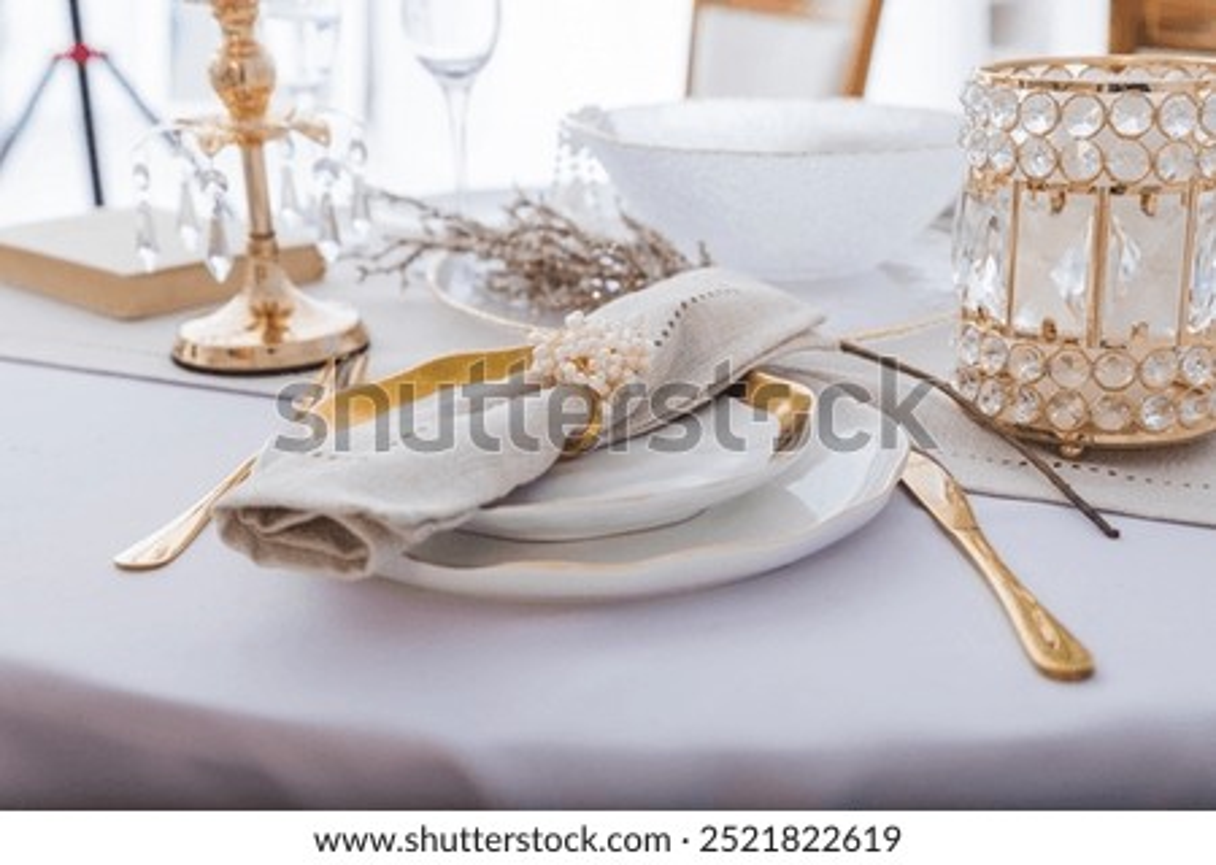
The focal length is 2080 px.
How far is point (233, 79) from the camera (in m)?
1.231
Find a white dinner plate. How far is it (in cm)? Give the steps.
Pixel: (687, 544)
Endpoints: (390, 577), (898, 474)
Span in the image = √((898 - 390)² + (577 - 474)²) = 518 px
True span ≈ 22.5 cm
Depth = focal length · true span / span in the image = 2080 · 22.5 / 518 = 90.3 cm
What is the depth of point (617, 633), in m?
0.860
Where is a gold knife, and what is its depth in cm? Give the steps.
Pixel: (995, 571)
Endpoints: (909, 455), (1079, 679)
Span in the image = √((1079 - 909)² + (679 - 455)²) = 281 px
True span ≈ 12.0 cm
Depth = focal length · true span / span in the image = 2080 · 12.0 / 281 = 88.8 cm
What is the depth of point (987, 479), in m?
1.004
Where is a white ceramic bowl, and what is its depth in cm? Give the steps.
Pixel: (779, 177)
Endpoints: (571, 141), (955, 190)
Span in the image = √((955 - 571)² + (190 - 141)²) = 387 px
True span ≈ 23.8 cm
Depth = focal length · true span / span in the image = 2080 · 23.8 / 387 = 127.9 cm
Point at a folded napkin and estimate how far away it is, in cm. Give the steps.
Pixel: (509, 425)
Endpoints: (239, 550), (795, 301)
Span in the image = √((795 - 239)² + (550 - 301)²) = 609 px
True span ≈ 26.6 cm
Depth = focal length · true span / span in the image = 2080 · 26.6 / 609 = 90.9 cm
